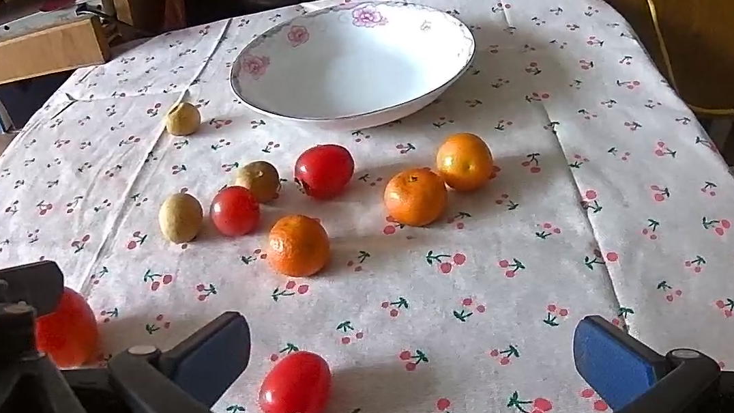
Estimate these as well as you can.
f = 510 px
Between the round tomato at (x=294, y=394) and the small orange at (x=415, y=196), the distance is 12.0 cm.
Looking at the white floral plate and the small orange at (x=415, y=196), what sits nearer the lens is the small orange.
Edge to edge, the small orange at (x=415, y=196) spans 3.3 cm.
